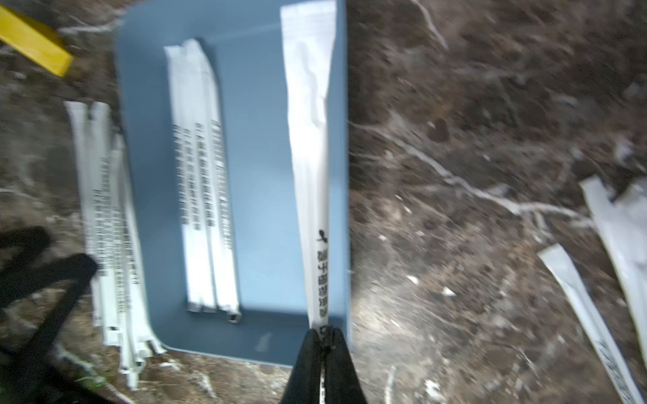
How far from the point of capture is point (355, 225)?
0.646 ft

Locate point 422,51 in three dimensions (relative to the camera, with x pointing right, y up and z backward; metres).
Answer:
(0.078, 0.112, -0.173)

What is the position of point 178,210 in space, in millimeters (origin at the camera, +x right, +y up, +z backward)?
(-142, -3, -226)

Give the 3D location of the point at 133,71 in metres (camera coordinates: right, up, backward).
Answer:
(-0.157, 0.107, -0.190)

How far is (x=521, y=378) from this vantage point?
18.0cm

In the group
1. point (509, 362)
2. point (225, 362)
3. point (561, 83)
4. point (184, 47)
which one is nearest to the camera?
point (561, 83)

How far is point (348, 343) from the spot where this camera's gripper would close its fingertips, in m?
0.110

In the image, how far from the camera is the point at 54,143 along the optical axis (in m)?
0.267

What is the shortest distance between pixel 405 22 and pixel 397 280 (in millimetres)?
192

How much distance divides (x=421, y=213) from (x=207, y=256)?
0.202 meters

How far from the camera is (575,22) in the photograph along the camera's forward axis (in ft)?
0.499

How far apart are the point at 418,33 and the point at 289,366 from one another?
0.849 ft

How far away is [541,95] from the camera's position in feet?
0.525

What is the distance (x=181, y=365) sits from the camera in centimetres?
25.7

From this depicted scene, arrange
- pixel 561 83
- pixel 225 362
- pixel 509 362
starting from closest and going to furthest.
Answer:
1. pixel 561 83
2. pixel 509 362
3. pixel 225 362

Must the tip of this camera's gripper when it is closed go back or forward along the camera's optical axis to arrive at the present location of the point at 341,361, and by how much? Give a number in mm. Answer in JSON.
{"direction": "back", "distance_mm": 23}

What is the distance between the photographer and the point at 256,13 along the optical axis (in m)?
0.184

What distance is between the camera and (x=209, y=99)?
20.4 centimetres

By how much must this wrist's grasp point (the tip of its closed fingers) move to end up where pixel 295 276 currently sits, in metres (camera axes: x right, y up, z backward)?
(-0.024, -0.009, -0.116)

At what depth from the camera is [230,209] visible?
215mm

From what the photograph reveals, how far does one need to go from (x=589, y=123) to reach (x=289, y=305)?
0.862ft

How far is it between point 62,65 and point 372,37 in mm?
336

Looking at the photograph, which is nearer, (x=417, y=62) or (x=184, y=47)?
(x=417, y=62)

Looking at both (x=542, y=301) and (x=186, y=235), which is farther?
(x=186, y=235)

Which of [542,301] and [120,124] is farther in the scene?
[120,124]

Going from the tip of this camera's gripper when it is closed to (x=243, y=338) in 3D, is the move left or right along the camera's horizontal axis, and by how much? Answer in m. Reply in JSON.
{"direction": "left", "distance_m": 0.070}

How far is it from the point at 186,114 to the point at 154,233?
107 millimetres
